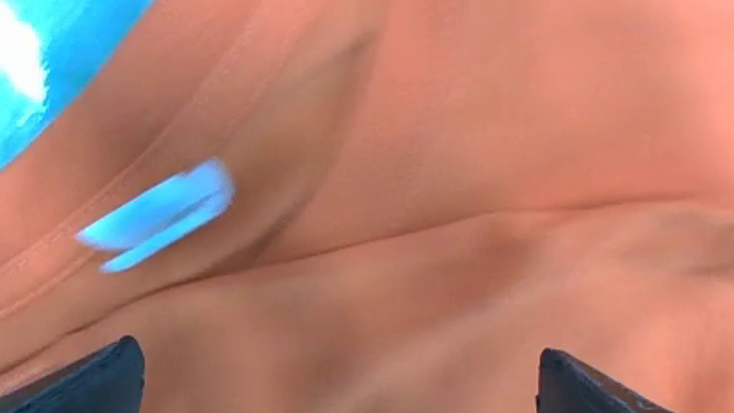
Operator check: the orange cloth at pixel (584, 103) left or right of TCP?

right

Need depth of the orange cloth at pixel (584, 103) from the camera. Answer in cm. Number only.

17.6

